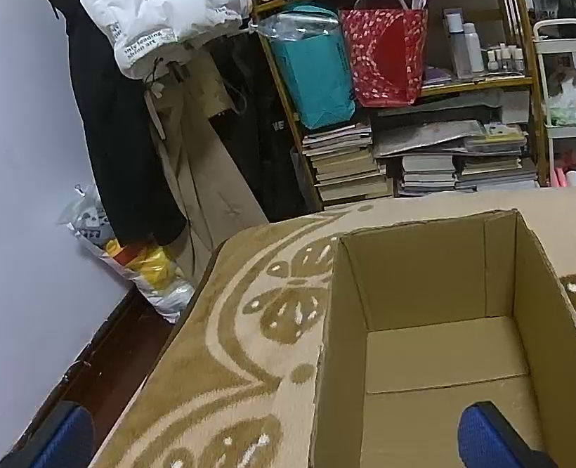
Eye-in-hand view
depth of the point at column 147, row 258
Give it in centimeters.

116.7 centimeters

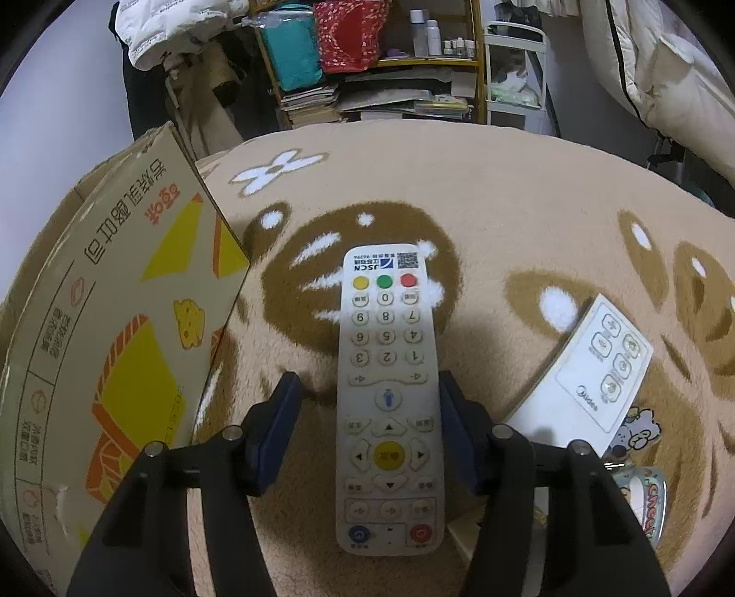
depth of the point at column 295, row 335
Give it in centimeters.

14.6 centimeters

